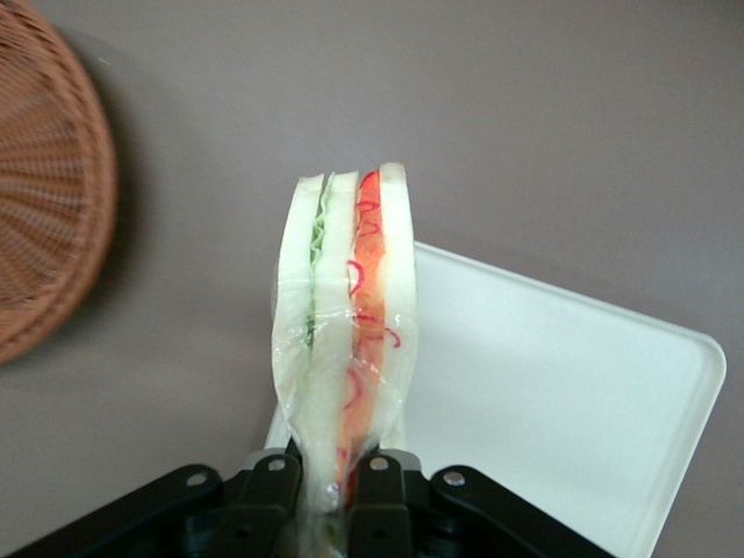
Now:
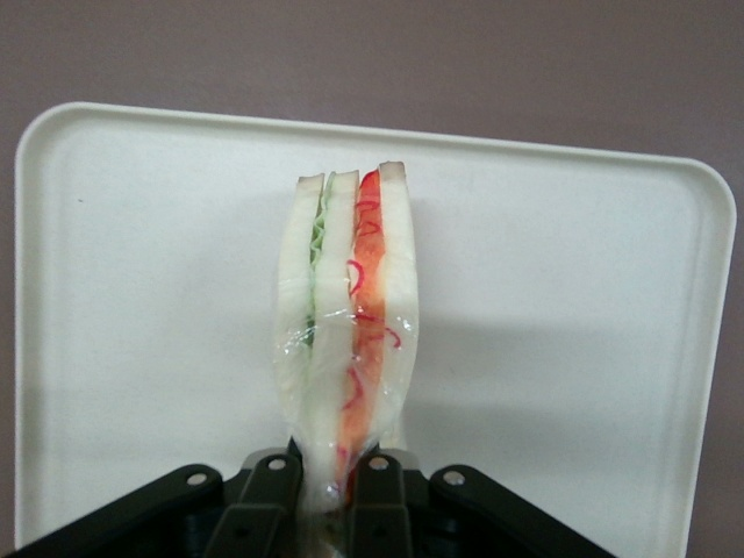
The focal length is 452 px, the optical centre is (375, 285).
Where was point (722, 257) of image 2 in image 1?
[713, 397]
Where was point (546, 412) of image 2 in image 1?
[587, 465]
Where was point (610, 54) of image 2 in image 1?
[679, 264]
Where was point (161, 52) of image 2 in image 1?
[420, 203]
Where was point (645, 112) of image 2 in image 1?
[690, 302]
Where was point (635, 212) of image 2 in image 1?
[669, 359]
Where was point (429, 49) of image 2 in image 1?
[576, 238]
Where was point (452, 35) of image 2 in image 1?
[592, 233]
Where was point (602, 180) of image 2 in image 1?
[655, 336]
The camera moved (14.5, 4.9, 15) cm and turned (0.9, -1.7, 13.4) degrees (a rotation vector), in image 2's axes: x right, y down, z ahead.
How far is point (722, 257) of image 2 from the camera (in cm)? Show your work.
Match in image 1: (713, 397)
Lens distortion: small
With the camera's turn undone = (713, 397) rotated by (-0.9, 1.7, -13.4) degrees = (753, 322)
Disparity in y = 322 - 257 = 65 px
Pixels from centre = 322 - 285 = 37 px
Depth = (focal length * move down - pixels from centre * move ahead) / disparity = (452 * 4.9 - 37 * 15) / 65 = (2214.8 - 555) / 65 = 1659.8 / 65 = 25.5 cm
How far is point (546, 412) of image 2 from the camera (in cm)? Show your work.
Match in image 1: (587, 465)
Lens distortion: small
With the camera's turn undone = (587, 465) rotated by (-0.9, 1.7, -13.4) degrees = (643, 419)
Disparity in x = 643 - 546 = 97 px
Pixels from centre = 643 - 375 = 268 px
Depth = (focal length * move right - pixels from centre * move ahead) / disparity = (452 * 14.5 - 268 * 15) / 97 = (6554 - 4020) / 97 = 2534 / 97 = 26.1 cm
